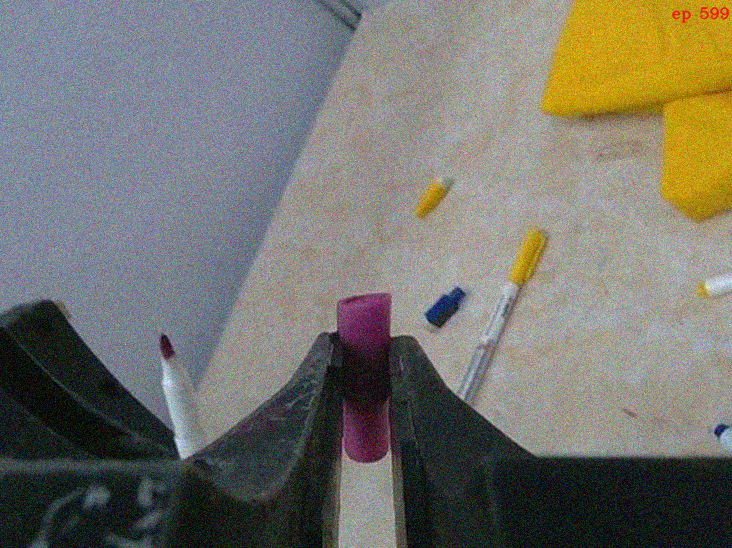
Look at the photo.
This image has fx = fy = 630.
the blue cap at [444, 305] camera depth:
47 centimetres
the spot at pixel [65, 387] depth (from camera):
22 centimetres
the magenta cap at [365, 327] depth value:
14 centimetres
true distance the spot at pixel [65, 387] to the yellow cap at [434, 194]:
38 centimetres
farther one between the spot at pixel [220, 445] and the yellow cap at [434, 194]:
the yellow cap at [434, 194]
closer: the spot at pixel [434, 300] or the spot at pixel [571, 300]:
the spot at pixel [571, 300]
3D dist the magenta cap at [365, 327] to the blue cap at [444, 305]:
34 centimetres
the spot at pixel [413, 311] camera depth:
51 centimetres
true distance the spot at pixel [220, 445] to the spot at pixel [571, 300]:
34 centimetres
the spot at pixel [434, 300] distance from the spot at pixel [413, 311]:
2 centimetres
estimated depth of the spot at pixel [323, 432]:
10 centimetres
